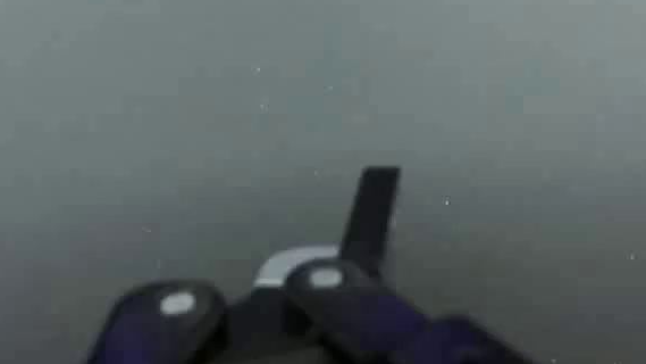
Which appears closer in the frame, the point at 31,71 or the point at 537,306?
the point at 31,71

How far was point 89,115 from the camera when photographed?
41.6 centimetres

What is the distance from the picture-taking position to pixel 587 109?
424 millimetres

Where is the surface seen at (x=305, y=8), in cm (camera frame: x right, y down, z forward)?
(-0.8, -8.5, 41.0)

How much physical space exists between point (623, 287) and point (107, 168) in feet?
0.893

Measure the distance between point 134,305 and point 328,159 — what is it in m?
0.311

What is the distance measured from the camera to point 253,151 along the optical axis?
1.383 feet

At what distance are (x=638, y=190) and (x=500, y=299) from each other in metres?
0.095

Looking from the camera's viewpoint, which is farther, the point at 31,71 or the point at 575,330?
the point at 575,330

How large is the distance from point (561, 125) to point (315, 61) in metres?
0.132

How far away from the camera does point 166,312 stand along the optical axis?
0.112 m

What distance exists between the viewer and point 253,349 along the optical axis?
116 millimetres

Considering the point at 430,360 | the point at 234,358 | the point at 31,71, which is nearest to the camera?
the point at 430,360

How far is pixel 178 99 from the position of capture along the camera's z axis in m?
0.416

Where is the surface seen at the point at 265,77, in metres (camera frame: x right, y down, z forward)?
(-0.027, -0.051, 0.415)

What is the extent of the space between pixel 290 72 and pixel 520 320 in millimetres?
178

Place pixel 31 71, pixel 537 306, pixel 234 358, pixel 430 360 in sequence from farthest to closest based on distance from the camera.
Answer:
pixel 537 306, pixel 31 71, pixel 234 358, pixel 430 360

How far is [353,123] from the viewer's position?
421mm

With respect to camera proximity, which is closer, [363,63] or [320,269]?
[320,269]

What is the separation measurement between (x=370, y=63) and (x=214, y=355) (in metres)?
0.319

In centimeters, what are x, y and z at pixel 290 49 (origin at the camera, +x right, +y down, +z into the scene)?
(-1.6, -6.5, 41.4)

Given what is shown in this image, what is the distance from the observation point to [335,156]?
0.423 metres

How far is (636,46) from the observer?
0.418 meters
